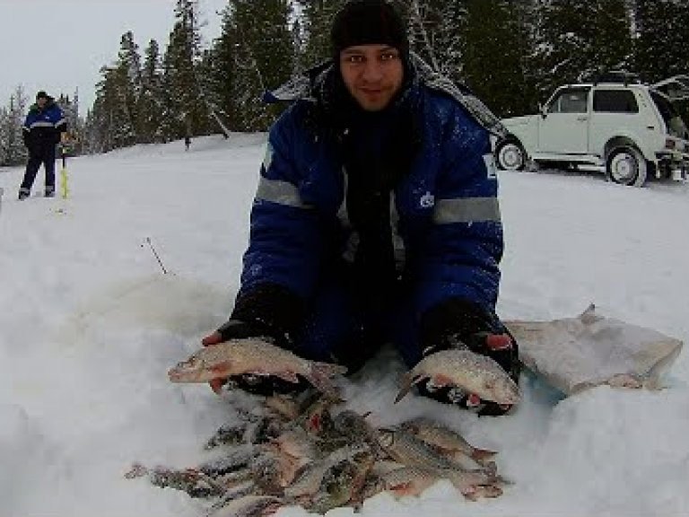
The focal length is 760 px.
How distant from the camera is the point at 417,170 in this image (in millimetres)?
3280

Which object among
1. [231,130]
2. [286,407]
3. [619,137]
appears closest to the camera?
[286,407]

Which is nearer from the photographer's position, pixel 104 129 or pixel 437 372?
pixel 437 372

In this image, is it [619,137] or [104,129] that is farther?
[104,129]

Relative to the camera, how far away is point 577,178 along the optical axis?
14452 millimetres

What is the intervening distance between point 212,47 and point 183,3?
117 inches

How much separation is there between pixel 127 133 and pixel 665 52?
43.8m

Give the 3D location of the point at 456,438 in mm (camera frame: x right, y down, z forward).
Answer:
(397, 639, 2679)

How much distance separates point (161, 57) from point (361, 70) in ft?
185

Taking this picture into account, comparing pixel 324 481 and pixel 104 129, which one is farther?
pixel 104 129

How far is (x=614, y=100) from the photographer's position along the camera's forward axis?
44.8 feet

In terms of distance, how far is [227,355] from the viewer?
9.03ft

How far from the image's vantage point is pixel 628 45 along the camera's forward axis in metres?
27.7

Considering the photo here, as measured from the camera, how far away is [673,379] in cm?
317

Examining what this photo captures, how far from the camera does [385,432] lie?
2.76m

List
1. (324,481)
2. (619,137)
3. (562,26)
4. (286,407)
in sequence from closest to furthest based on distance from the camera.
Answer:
(324,481) < (286,407) < (619,137) < (562,26)

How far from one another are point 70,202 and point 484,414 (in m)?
8.33

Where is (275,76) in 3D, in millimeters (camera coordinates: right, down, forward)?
(-3633, -9648, 40531)

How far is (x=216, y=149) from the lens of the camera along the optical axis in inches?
1430

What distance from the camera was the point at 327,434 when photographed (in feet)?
9.23

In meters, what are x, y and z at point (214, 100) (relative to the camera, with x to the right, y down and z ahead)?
(-7.28, -8.86, 43.11)

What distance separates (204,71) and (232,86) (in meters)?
2.44

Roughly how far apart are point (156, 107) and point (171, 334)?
5039cm
